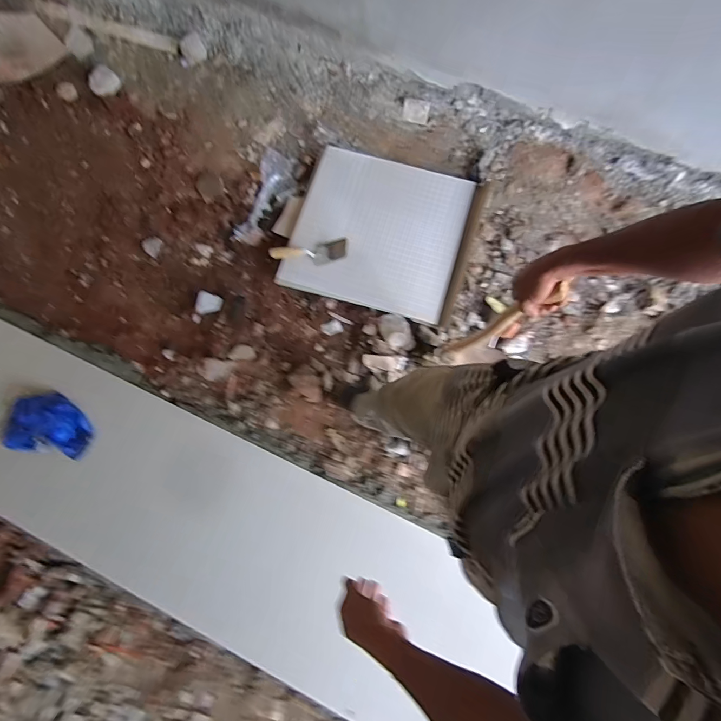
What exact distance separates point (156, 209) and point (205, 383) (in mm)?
724

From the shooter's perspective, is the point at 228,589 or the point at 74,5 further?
the point at 74,5

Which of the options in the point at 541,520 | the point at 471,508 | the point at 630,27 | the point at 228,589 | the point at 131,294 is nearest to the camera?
the point at 541,520

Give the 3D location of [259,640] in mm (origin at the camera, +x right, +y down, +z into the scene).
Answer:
(-327, 901, 1210)

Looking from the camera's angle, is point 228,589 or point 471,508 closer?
point 471,508

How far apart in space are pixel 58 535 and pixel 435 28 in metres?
2.012

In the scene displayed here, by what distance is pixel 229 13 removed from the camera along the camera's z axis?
1.454 metres

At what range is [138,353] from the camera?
1.357 m

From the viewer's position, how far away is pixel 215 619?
120.8 cm

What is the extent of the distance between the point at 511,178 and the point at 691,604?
1.562 meters

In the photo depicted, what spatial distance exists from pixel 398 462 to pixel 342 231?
829 mm

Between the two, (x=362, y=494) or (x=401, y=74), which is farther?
(x=401, y=74)

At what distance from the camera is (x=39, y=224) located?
4.732ft

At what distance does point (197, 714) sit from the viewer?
3.757 feet

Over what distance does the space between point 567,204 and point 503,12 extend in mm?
634

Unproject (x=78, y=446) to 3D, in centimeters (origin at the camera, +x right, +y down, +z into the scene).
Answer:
(-94.8, 29.0, 126.3)

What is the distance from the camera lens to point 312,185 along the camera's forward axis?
134.0cm

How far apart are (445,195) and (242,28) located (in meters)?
1.047

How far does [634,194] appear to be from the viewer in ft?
4.642

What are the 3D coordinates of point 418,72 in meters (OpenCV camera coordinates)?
(0.213, -1.066, 1.388)

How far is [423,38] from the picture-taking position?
1.257m

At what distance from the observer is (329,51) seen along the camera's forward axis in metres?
1.448

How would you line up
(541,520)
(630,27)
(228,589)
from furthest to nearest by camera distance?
(228,589), (630,27), (541,520)
